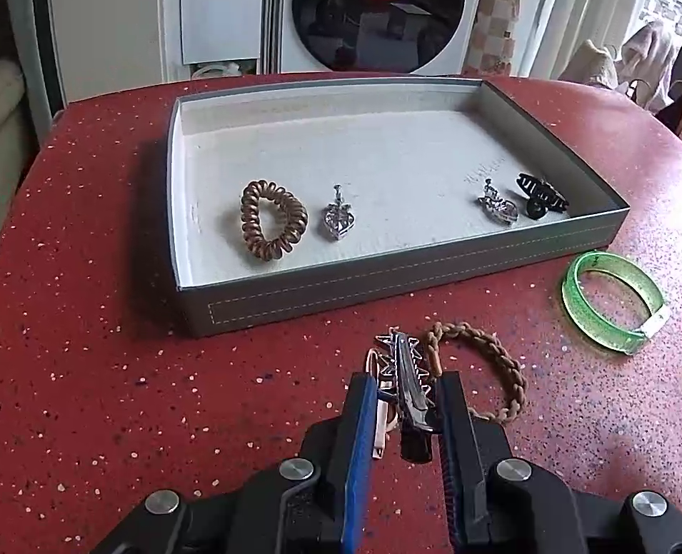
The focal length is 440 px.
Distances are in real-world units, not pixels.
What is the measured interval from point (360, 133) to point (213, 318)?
214 millimetres

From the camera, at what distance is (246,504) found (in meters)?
0.07

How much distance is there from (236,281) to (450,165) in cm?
20.6

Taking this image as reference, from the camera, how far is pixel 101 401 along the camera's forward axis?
0.600 feet

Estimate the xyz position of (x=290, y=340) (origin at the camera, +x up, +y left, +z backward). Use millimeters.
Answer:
(-31, 25, -213)

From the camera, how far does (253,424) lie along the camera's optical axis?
0.18 m

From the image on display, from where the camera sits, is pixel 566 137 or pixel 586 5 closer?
pixel 566 137

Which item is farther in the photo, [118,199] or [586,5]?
[586,5]

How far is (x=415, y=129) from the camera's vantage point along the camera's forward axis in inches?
14.16

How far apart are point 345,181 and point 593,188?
0.18 m

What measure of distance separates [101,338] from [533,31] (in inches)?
63.92

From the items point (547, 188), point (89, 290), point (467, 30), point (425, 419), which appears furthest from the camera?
point (467, 30)

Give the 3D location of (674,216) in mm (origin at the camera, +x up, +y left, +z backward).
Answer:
(56, -302, -316)

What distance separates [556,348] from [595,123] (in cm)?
35.6

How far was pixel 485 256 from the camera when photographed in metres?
0.23

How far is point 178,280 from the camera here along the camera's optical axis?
185mm

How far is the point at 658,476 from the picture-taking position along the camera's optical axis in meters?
0.16

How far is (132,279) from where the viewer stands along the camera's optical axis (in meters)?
0.23

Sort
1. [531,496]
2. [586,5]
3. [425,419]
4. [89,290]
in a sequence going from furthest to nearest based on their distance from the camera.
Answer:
[586,5], [89,290], [425,419], [531,496]

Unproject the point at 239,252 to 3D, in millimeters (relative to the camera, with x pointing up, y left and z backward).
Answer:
(14, 59, -249)

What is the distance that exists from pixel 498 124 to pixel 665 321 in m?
0.23

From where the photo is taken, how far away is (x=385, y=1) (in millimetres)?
1042

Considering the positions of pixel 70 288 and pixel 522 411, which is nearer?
pixel 522 411
